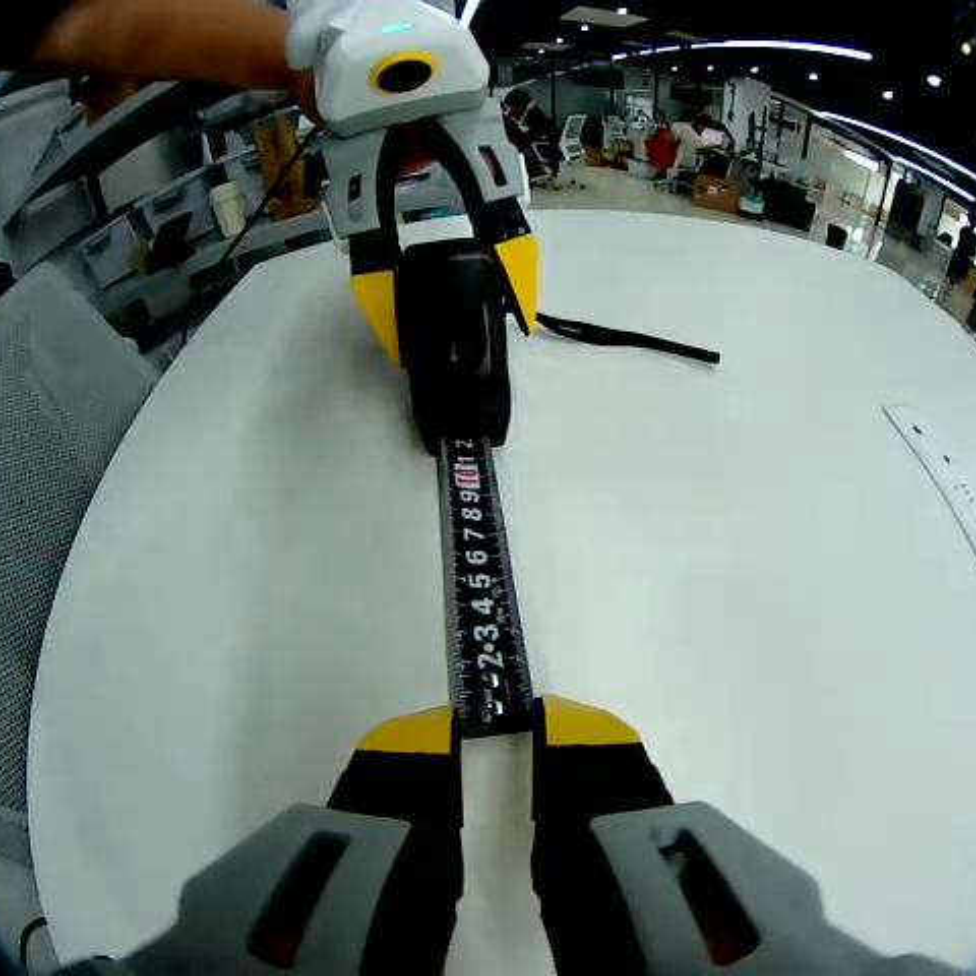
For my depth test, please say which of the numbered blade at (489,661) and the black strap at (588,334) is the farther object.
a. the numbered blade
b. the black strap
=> b. the black strap
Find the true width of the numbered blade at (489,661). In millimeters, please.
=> 22 mm
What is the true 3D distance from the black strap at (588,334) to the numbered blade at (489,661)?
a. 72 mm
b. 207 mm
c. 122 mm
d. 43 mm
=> b. 207 mm
